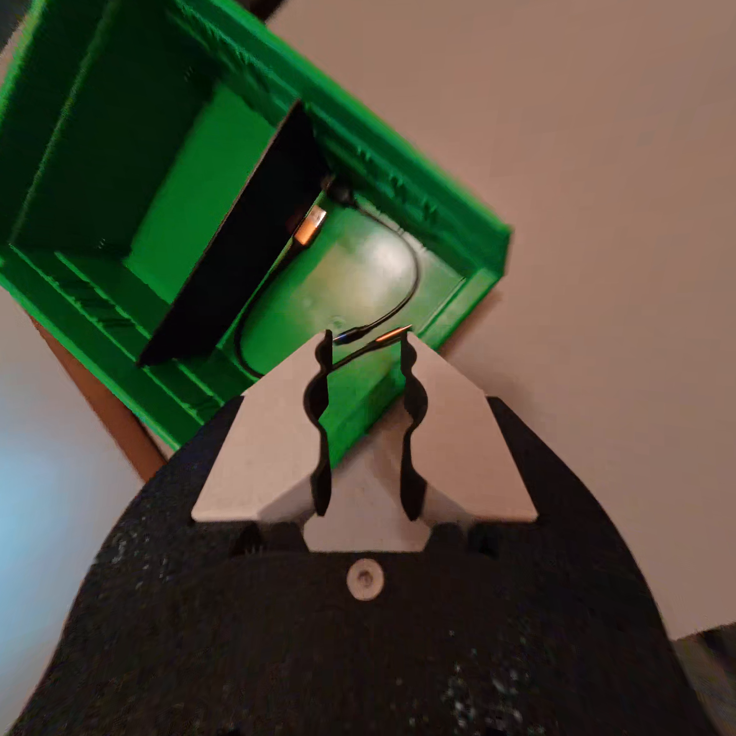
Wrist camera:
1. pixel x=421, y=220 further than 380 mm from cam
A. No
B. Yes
A
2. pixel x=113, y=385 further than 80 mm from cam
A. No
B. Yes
B
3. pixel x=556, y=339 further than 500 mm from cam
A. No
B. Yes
A
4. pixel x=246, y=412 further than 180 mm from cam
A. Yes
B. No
B
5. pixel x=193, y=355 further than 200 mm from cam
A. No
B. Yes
B
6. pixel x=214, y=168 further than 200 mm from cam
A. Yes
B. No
A
